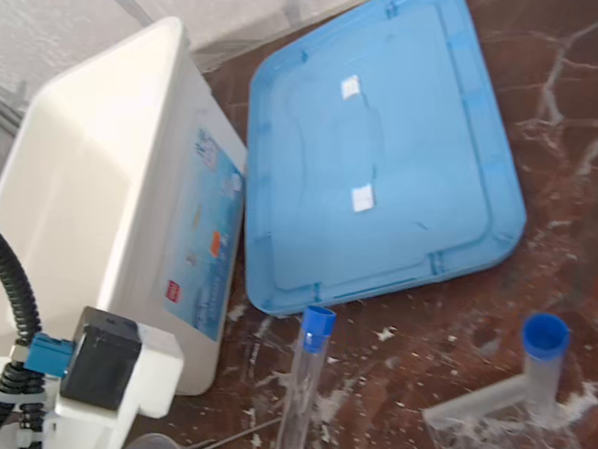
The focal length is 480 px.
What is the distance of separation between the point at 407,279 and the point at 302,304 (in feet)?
0.32

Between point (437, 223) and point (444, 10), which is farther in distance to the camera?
point (444, 10)

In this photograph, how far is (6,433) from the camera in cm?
18.4

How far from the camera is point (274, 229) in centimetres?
50.3

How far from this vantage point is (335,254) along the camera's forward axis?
457 millimetres

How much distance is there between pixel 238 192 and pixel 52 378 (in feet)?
1.15

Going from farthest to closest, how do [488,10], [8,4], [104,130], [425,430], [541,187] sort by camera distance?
1. [8,4]
2. [104,130]
3. [488,10]
4. [541,187]
5. [425,430]

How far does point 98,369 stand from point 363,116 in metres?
0.40

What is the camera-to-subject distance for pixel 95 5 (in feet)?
2.29

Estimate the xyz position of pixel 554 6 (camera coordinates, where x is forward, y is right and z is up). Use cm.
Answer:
(48.7, 22.5, 18.0)

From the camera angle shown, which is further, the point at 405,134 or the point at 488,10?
the point at 488,10

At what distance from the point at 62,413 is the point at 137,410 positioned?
0.098 ft

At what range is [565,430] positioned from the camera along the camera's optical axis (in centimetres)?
32.1

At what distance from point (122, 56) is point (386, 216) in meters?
0.31

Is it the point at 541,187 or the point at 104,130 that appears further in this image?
the point at 104,130

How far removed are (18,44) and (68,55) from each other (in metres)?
0.08

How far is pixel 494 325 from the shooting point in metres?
0.37

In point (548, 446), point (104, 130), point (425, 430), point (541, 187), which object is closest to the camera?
point (548, 446)

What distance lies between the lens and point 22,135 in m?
0.52

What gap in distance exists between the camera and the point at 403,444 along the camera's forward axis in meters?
0.36

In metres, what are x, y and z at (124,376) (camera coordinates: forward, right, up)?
(0.186, -0.073, -0.059)

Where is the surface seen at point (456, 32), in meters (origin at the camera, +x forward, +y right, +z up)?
(0.515, 0.149, 0.173)

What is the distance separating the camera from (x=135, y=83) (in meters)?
0.52
